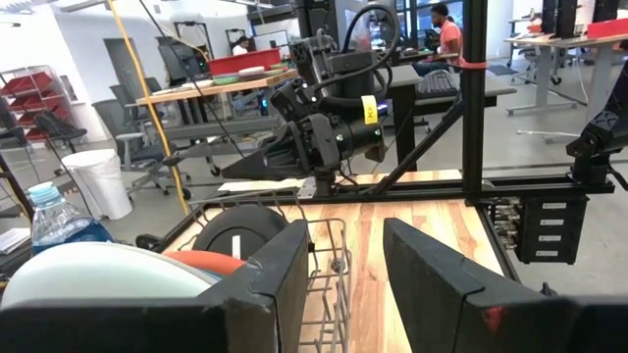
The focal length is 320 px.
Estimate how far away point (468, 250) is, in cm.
60.8
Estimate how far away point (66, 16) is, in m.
4.06
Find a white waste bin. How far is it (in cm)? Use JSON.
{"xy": [92, 166], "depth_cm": 240.4}
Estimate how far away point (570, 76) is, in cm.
429.3
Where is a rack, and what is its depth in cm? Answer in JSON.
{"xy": [33, 93], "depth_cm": 410.0}
